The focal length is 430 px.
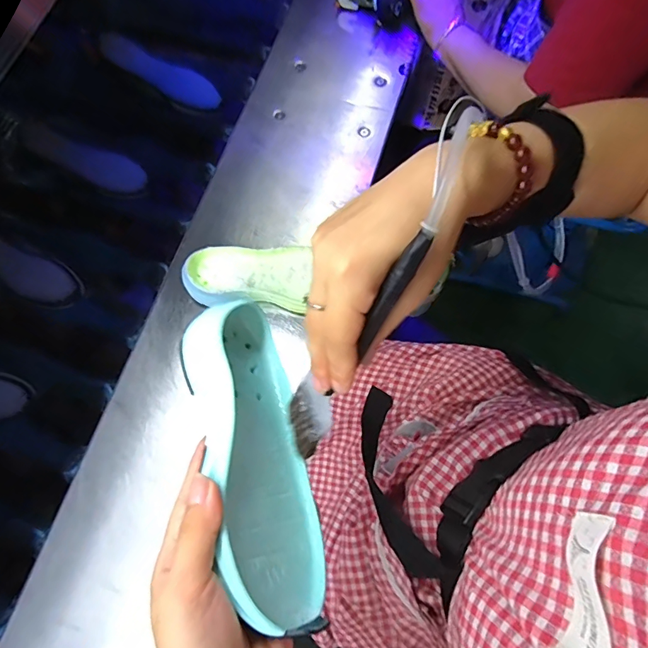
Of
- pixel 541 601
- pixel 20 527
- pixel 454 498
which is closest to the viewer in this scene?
pixel 541 601

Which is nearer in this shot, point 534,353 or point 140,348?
point 140,348

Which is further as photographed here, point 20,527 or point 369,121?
point 369,121

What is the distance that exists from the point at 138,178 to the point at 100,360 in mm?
308

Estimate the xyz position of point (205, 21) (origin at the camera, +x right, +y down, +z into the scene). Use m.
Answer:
(-0.239, -0.611, 0.864)

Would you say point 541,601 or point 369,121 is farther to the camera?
point 369,121

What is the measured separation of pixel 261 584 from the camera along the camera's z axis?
0.217 metres

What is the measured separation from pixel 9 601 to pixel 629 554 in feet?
2.200

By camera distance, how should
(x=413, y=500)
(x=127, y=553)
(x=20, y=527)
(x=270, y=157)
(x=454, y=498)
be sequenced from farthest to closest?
(x=270, y=157) → (x=20, y=527) → (x=127, y=553) → (x=413, y=500) → (x=454, y=498)

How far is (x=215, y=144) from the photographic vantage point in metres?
0.747

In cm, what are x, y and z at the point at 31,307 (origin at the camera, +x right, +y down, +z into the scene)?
(-42.3, -2.3, 61.8)

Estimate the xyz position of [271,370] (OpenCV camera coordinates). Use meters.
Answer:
(-0.038, 0.034, 0.310)

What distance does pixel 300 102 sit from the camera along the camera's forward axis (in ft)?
2.291

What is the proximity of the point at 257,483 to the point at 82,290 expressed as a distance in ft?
1.693

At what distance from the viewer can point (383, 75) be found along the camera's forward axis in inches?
28.26

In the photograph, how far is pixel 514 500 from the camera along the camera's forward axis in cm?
27.5

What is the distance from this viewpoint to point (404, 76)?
712 mm

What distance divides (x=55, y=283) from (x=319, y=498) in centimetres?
48.6

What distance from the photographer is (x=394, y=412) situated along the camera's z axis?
511 mm

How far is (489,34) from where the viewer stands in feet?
2.677

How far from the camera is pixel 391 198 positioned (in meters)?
0.210

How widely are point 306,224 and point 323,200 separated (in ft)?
0.160

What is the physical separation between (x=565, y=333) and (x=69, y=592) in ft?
4.285
